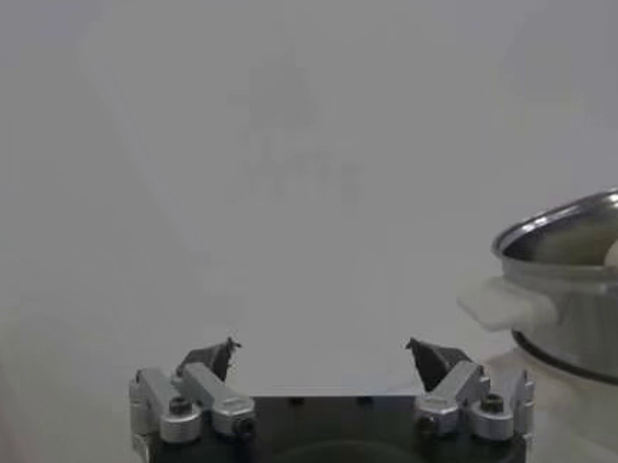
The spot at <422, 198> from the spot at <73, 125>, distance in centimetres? 45.6
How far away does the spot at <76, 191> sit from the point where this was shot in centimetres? 59.7
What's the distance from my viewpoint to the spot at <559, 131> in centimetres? 62.5
